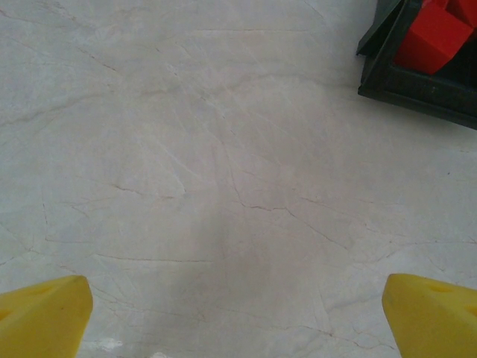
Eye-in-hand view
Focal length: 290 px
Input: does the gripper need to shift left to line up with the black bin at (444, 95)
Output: No
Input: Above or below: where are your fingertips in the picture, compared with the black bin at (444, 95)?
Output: In the picture, the fingertips are below the black bin at (444, 95).
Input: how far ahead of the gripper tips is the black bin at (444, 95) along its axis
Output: Still 16.3 cm.
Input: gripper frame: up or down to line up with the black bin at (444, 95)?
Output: It's up in the gripper's frame.
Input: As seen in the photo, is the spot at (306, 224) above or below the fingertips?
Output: The spot at (306, 224) appears above the fingertips in the photo.
